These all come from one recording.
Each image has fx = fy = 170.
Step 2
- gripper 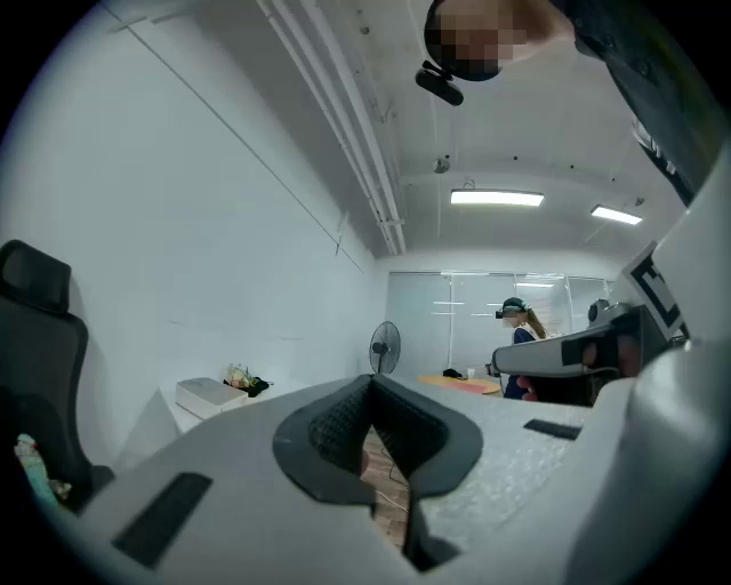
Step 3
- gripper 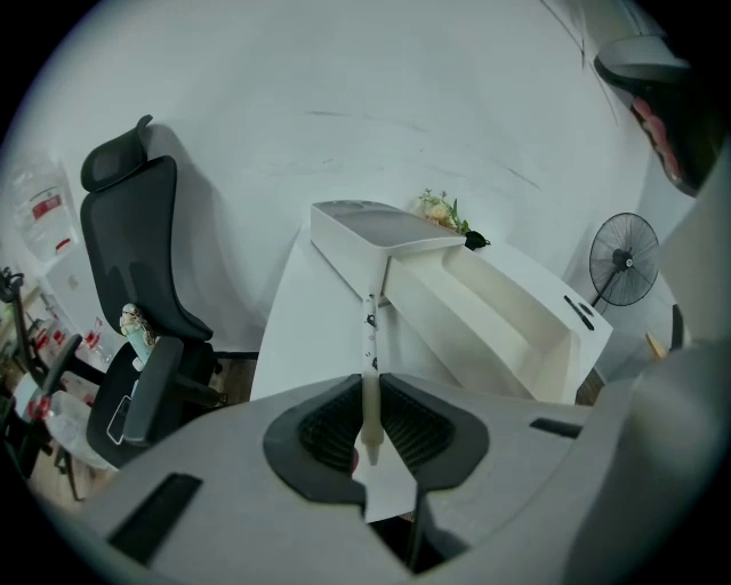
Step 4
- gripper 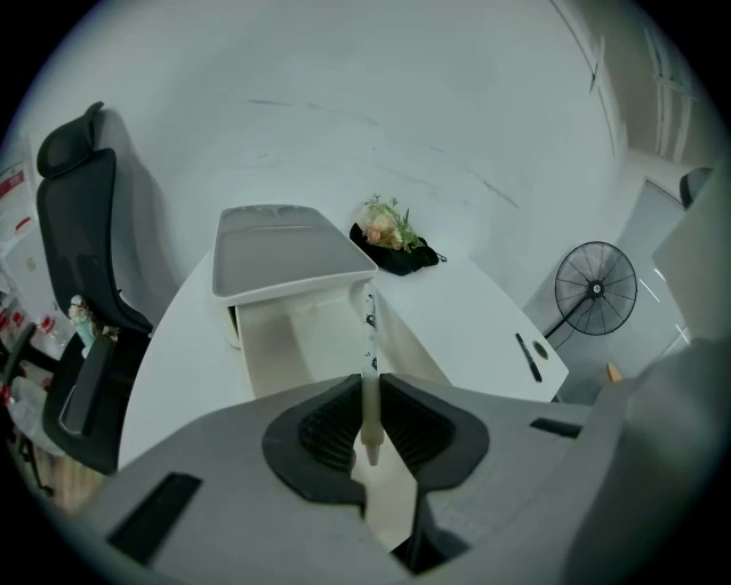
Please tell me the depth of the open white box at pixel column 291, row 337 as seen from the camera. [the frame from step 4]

approx. 0.19 m

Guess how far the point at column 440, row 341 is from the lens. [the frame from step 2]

approx. 2.58 m

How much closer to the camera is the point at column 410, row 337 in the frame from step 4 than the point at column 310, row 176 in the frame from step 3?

0.24 m

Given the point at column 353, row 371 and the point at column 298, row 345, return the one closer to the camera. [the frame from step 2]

the point at column 298, row 345

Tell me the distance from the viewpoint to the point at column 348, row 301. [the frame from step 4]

approx. 0.27 m

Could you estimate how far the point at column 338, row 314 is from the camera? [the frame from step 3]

approx. 0.21 m

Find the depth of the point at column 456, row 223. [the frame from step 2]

approx. 3.04 m

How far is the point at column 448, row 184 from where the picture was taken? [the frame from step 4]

approx. 0.49 m

